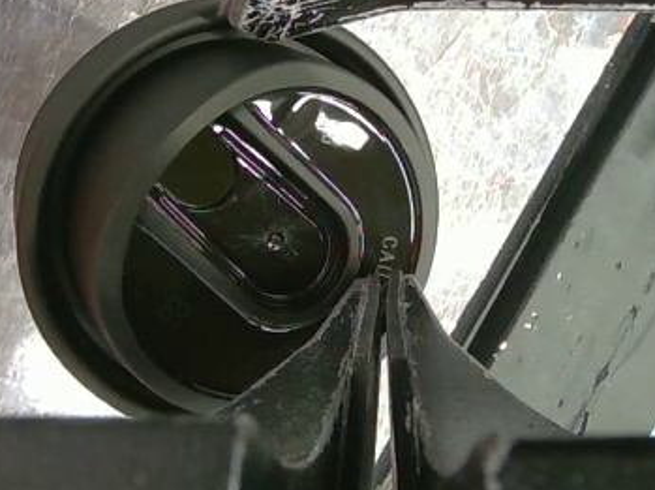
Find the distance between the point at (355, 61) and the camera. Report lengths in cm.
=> 14.2cm
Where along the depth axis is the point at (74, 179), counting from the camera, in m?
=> 0.127m
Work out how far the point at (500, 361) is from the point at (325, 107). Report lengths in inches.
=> 8.1in
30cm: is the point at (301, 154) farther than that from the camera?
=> No
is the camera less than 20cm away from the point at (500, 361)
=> No
